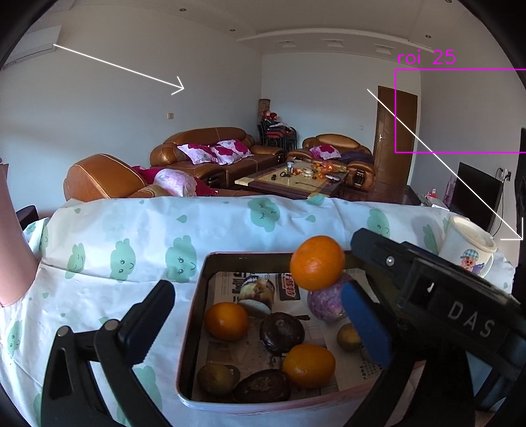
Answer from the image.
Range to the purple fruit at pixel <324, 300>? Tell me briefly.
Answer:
16.1 centimetres, roughly.
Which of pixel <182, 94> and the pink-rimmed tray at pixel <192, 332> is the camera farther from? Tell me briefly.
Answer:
Pixel <182, 94> is the farther one.
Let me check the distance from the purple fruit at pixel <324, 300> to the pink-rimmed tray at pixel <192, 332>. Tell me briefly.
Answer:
Estimated: 11.2 centimetres.
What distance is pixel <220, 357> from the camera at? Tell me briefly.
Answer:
14.1 centimetres or so.
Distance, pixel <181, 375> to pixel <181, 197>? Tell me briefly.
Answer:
About 24.0 centimetres.
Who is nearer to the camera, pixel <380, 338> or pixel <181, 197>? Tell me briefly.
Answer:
Pixel <380, 338>.
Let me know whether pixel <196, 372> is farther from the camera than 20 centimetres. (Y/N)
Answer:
N
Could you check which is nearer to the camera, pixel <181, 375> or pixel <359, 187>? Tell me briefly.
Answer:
Looks like pixel <181, 375>.
